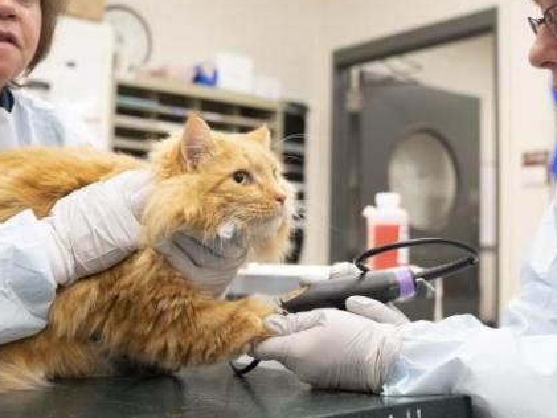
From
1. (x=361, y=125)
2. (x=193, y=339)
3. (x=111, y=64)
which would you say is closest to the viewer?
(x=193, y=339)

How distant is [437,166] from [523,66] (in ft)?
2.87

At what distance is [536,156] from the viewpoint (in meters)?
3.31

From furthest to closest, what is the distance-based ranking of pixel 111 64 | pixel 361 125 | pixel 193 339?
pixel 361 125
pixel 111 64
pixel 193 339

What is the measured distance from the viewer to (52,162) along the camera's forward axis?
1.04 metres

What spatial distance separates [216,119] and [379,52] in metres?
1.32

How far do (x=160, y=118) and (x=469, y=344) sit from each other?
2.99 m

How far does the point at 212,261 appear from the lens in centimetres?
97

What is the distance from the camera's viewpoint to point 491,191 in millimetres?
4187

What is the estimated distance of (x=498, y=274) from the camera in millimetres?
3513

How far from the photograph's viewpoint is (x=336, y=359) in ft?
2.68

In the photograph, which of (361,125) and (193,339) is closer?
(193,339)

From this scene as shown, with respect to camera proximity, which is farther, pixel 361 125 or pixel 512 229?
pixel 361 125

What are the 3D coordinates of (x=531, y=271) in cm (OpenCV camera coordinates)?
(49, 12, 121)

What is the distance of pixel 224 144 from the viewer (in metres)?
1.02

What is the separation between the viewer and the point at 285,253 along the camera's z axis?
3.68 feet

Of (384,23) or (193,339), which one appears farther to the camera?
(384,23)

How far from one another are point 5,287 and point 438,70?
463 cm

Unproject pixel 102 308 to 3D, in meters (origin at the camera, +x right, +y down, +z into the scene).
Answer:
(-0.25, 0.14, 0.92)

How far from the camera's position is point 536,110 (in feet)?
10.9

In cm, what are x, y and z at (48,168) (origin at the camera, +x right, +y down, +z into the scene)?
(-36, -6, 103)

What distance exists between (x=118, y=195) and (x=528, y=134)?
9.53 ft

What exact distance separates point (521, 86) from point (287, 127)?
148cm
